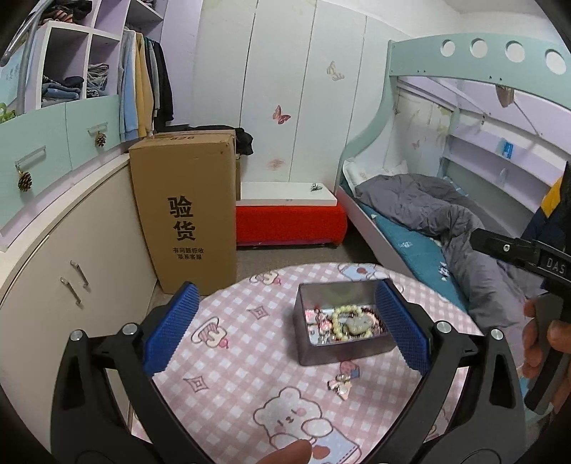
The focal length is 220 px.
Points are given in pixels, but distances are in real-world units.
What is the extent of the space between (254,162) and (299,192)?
1.262 feet

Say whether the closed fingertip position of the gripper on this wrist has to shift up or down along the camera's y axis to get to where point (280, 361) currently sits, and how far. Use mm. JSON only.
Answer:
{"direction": "down", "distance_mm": 145}

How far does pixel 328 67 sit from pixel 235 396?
5.469 ft

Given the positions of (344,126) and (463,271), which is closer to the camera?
(463,271)

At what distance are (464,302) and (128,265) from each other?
4.643 feet

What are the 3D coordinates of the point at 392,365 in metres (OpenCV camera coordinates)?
(0.147, 0.202, 0.233)

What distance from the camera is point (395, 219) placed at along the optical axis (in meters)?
1.170

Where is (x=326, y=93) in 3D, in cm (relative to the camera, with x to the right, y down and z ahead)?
(26.9, -88.3, 133.5)

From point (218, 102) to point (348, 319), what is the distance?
56.23 inches

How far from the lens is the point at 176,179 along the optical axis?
775 millimetres

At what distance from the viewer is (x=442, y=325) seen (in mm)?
63

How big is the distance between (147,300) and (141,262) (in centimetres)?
21.0

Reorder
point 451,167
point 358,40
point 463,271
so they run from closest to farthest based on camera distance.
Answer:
1. point 463,271
2. point 358,40
3. point 451,167

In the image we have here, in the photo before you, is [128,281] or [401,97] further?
[401,97]

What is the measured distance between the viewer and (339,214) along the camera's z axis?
144.1cm

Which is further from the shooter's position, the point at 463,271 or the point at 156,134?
the point at 156,134

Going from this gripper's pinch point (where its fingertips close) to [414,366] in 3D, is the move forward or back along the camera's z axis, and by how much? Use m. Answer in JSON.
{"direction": "back", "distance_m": 0.070}

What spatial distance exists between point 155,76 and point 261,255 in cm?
129.6

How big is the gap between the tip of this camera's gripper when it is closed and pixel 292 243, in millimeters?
1377

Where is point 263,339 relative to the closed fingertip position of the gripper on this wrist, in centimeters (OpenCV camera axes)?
(-3.2, 12.6, 13.6)

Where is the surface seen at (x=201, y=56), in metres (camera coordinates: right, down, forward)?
(-0.548, -1.049, 1.047)

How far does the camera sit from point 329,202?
1.433 m

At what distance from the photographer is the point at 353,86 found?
1.326 metres

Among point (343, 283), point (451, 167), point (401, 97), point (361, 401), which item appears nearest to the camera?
point (361, 401)

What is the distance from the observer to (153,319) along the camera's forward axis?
7.2 centimetres

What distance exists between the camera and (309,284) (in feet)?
0.916

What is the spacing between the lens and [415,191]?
131.1 cm
